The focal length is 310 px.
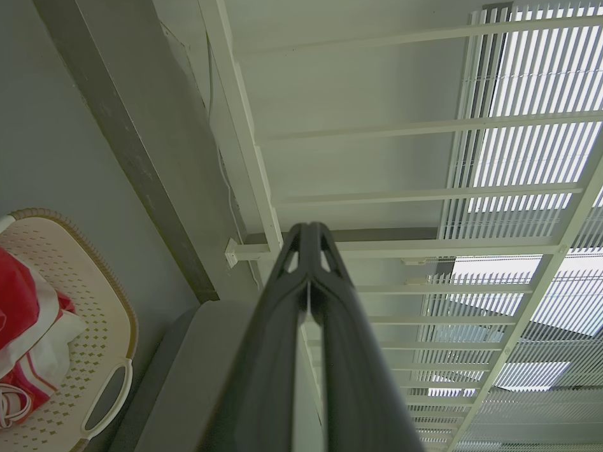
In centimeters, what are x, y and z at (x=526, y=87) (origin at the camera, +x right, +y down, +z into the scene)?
(59.6, -36.6, 79.7)

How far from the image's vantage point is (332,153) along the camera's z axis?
3.361 feet

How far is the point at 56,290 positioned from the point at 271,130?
722 millimetres

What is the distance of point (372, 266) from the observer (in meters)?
1.253

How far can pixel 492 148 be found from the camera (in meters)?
0.910

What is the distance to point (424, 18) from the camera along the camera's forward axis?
753 mm

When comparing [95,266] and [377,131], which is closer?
[95,266]

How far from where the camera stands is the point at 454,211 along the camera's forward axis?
1.050 meters

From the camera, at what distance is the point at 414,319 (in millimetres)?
1253

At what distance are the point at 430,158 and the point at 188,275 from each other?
2.741ft

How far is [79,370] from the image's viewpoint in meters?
0.472

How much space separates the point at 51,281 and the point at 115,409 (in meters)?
0.214

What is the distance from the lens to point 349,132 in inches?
28.69

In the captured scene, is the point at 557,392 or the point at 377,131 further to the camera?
the point at 557,392

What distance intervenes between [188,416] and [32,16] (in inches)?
29.10

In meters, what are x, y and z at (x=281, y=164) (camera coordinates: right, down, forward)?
(-0.067, -0.214, 1.069)

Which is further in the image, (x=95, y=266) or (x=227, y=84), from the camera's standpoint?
(x=227, y=84)

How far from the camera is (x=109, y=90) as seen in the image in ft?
1.854

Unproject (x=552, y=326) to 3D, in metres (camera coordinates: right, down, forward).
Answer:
(1.148, 0.460, 1.413)

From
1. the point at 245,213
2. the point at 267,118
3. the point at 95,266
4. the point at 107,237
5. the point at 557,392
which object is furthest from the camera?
the point at 557,392

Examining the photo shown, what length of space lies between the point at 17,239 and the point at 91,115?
0.322 metres

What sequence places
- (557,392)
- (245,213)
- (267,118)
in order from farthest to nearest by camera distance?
1. (557,392)
2. (245,213)
3. (267,118)

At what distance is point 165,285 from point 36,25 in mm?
604
